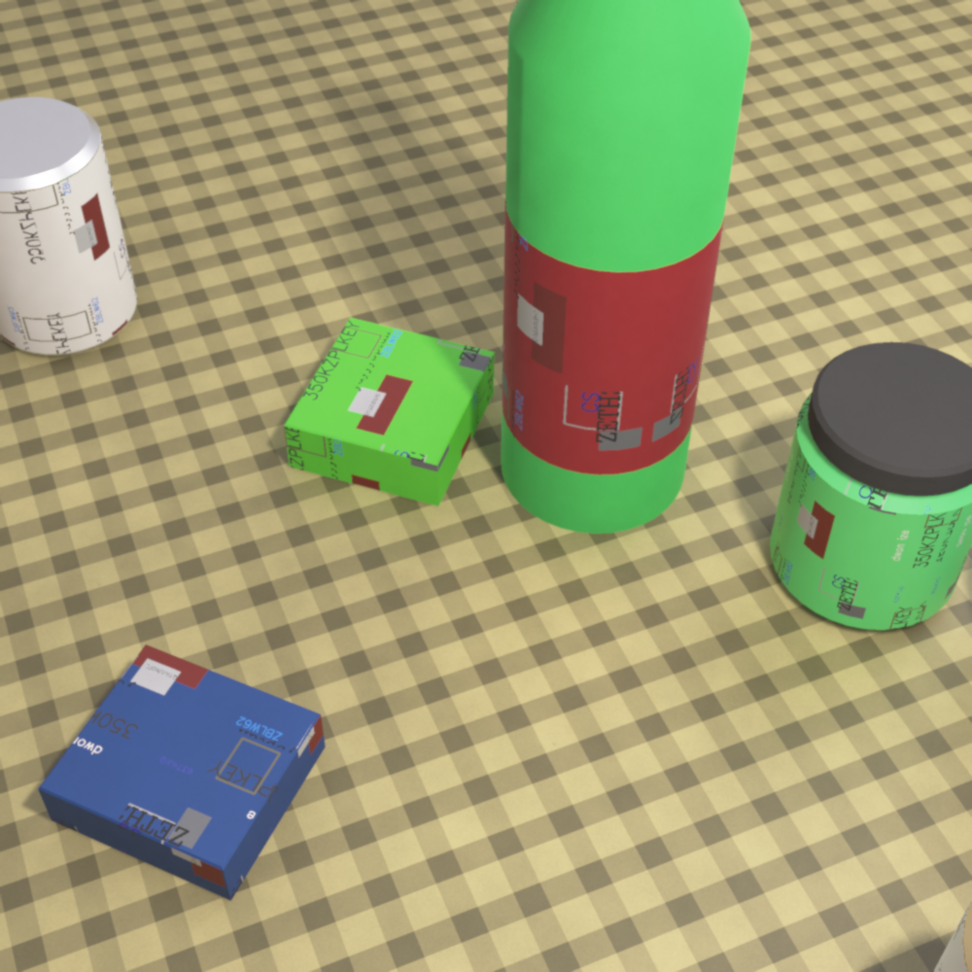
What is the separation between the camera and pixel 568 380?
2.026ft

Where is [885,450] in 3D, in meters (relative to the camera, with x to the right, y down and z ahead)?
(0.155, -0.014, 0.581)

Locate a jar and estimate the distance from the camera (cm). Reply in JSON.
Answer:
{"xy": [879, 487], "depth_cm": 58.4}

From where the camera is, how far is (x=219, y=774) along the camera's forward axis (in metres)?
0.57

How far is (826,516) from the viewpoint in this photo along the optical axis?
0.61 meters

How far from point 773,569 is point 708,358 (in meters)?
0.14

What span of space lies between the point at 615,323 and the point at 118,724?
0.825 ft

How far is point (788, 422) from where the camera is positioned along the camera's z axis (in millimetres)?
734

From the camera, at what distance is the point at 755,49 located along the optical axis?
0.96 meters

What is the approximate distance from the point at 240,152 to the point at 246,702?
1.339 ft

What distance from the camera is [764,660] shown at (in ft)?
2.09

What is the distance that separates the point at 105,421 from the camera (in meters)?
0.73

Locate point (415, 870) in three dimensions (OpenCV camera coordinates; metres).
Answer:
(-0.027, 0.147, 0.572)

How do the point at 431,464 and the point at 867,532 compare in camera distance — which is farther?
the point at 431,464

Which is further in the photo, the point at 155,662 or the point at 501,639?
the point at 501,639

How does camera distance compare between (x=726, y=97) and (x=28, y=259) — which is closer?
(x=726, y=97)

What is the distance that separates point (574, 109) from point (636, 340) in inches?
4.30

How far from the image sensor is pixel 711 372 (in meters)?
0.76
